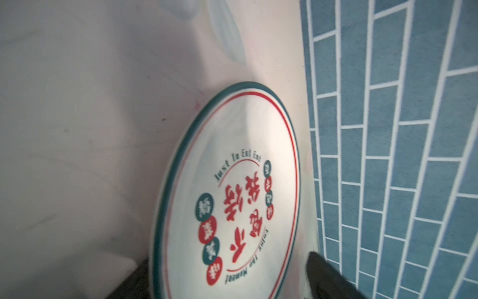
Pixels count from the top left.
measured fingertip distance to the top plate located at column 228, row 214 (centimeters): 4.8
